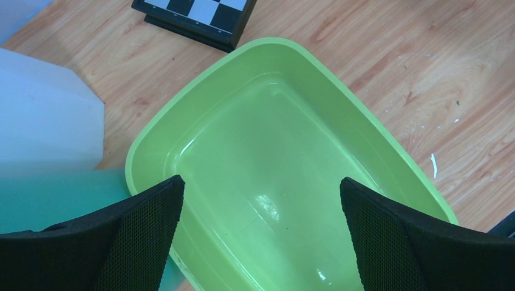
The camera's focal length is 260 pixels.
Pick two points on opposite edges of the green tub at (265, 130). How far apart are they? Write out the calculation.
Physical size ≈ 28.1 cm
Edges: (174, 260), (373, 115)
Size in pixels = √((373 − 174)² + (260 − 115)²) = 246 px
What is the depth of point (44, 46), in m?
0.429
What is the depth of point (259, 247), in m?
0.375
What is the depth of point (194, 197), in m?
0.388
